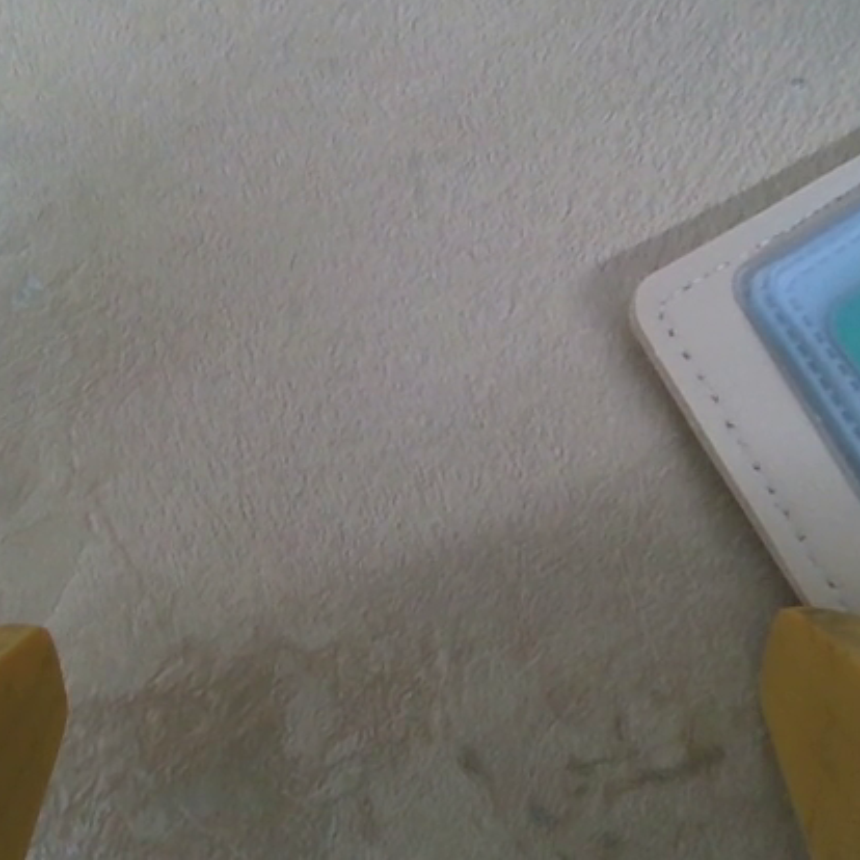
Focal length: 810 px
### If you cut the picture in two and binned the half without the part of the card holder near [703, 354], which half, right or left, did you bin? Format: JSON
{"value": "left"}

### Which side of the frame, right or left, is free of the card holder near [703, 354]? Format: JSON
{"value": "left"}

